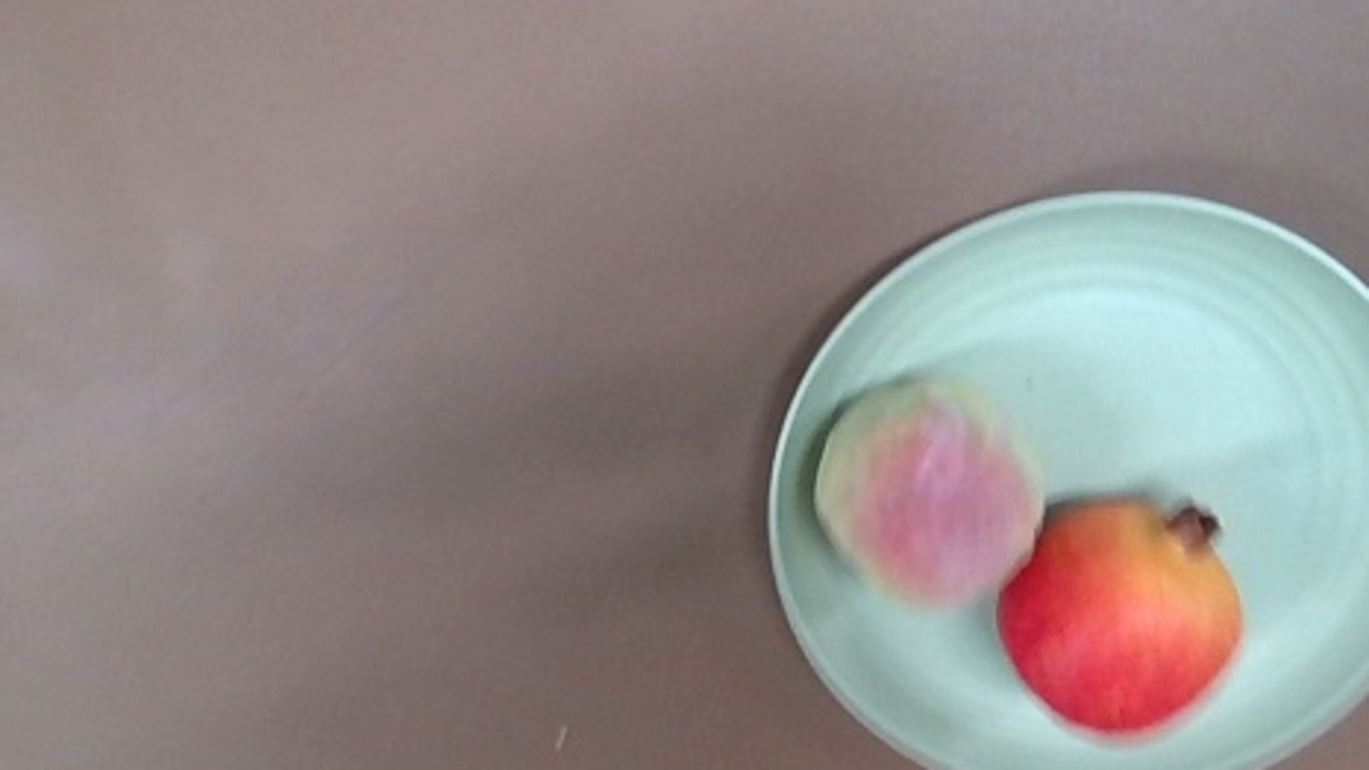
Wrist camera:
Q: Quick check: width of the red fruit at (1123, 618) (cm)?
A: 7.7 centimeters
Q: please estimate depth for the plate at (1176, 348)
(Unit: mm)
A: 398 millimeters
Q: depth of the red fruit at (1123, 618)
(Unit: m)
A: 0.371 meters
